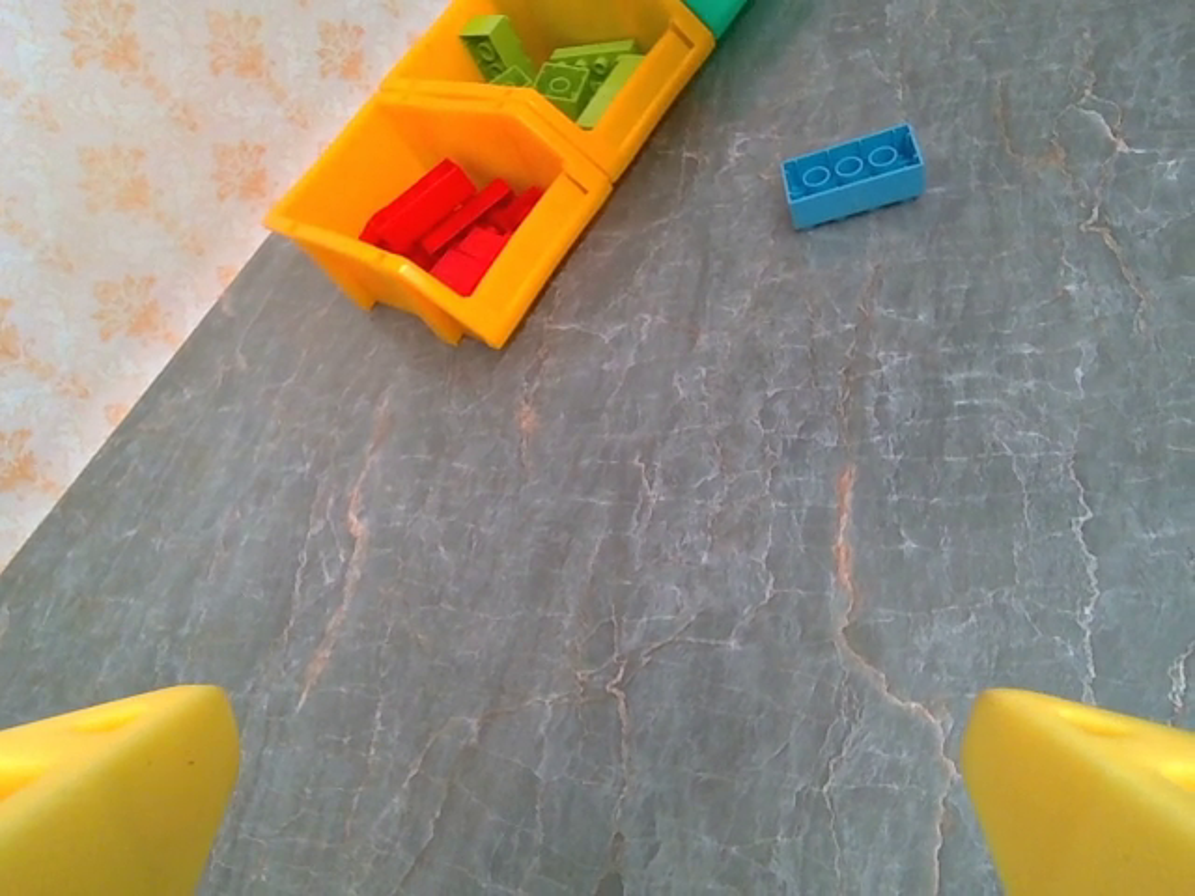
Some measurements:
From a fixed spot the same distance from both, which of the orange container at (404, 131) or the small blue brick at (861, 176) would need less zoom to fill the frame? the orange container
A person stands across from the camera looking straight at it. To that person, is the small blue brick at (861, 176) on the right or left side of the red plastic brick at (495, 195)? left
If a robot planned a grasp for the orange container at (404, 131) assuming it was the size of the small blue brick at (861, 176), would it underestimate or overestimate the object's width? underestimate
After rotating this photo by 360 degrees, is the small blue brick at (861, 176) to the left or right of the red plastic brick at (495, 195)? right
